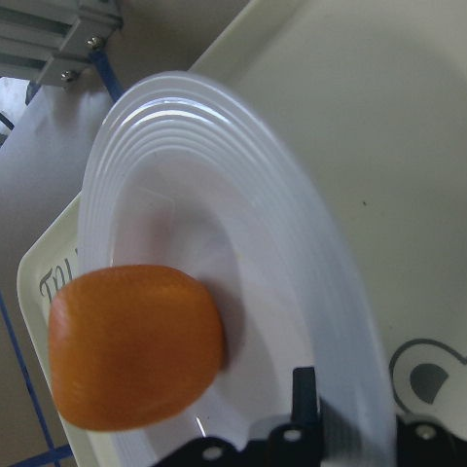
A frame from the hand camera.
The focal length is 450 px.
### Teleop here, how wide is the orange so I can set the jaws? I need it in centimetres. A rough figure will do. Just the number.
9

### If you measured straight from the orange near x=135, y=333 to the round plate near x=194, y=190 with a ruler, what would you get? I need it in centimetres. A rough figure will do. Just the number.
7

